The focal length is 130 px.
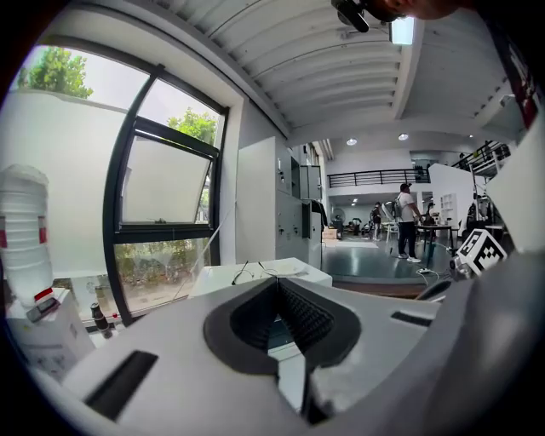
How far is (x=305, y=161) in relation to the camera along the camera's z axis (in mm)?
3151

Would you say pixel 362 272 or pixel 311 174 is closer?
pixel 311 174

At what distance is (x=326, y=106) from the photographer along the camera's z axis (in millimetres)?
1531

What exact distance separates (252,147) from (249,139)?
352 mm

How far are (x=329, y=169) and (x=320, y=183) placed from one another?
17.227 ft

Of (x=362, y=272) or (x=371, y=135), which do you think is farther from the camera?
(x=371, y=135)

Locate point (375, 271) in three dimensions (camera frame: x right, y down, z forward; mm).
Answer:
(1712, 946, 1738)

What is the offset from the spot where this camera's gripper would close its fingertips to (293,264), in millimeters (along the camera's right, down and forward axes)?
(64, 136, 365)

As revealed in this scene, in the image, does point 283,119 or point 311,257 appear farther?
point 283,119

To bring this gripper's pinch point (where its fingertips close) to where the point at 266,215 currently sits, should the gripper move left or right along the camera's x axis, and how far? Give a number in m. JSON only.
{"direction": "left", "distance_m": 0.065}

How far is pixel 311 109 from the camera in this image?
1.64 m

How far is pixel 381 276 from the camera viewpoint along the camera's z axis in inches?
60.29

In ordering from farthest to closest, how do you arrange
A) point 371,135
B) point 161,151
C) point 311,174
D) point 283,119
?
point 371,135, point 283,119, point 311,174, point 161,151

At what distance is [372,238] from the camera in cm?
447.8

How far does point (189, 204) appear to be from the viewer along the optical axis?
4.080 feet

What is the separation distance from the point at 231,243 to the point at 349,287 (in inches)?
66.76

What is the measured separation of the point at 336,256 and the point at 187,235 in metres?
2.98

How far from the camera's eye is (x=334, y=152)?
18.534 feet

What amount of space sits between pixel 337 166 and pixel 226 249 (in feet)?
20.45

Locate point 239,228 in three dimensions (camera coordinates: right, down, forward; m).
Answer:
(-0.306, 0.116, 1.099)

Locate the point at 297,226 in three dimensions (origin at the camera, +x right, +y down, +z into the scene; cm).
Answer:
(23.7, 11.0, 130.4)

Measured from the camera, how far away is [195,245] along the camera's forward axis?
46.85 inches

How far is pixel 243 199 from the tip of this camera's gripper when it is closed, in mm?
1034

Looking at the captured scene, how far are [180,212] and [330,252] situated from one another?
335.6cm

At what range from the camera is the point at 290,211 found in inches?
45.61

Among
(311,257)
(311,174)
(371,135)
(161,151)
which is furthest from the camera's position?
(371,135)

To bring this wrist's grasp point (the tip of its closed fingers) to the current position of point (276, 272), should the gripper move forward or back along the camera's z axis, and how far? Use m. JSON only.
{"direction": "forward", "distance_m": 0.297}
